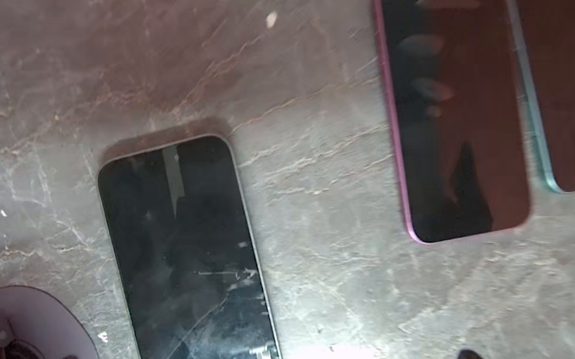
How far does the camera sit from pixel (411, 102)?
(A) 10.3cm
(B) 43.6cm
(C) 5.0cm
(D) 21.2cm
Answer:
(D)
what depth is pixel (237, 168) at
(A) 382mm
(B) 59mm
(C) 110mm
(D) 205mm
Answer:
(D)
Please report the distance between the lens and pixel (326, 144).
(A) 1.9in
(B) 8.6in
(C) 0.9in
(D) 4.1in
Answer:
(B)
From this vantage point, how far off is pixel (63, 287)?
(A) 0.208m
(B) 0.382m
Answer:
(A)
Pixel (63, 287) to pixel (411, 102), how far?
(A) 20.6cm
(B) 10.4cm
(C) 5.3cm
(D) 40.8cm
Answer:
(A)
